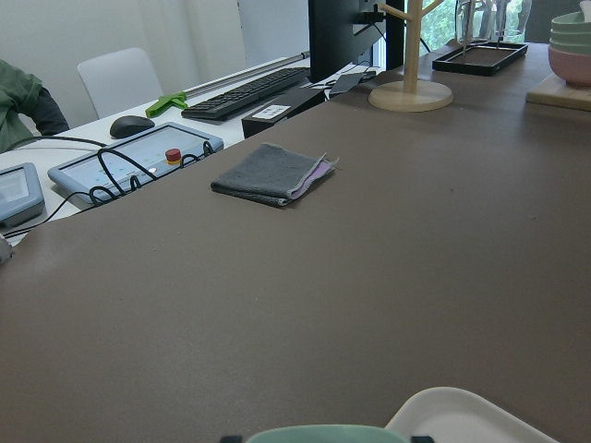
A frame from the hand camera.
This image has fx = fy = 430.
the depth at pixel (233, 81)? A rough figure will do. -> approximately 54 inches
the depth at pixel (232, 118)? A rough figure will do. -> approximately 42 inches
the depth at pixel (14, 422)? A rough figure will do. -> approximately 12 inches
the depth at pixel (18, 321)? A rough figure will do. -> approximately 15 inches
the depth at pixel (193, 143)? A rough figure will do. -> approximately 35 inches
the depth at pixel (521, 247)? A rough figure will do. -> approximately 16 inches
